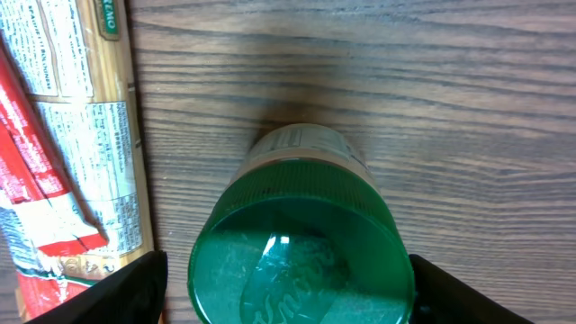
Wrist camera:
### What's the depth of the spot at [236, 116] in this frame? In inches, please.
Its depth is about 6.1 in.

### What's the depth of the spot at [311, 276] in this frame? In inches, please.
Its depth is about 3.1 in.

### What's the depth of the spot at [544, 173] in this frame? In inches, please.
Its depth is about 5.9 in.

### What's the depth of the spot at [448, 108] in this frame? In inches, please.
Its depth is about 5.6 in.

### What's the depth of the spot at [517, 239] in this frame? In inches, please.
Its depth is about 6.4 in.

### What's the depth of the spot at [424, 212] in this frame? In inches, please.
Its depth is about 6.4 in.

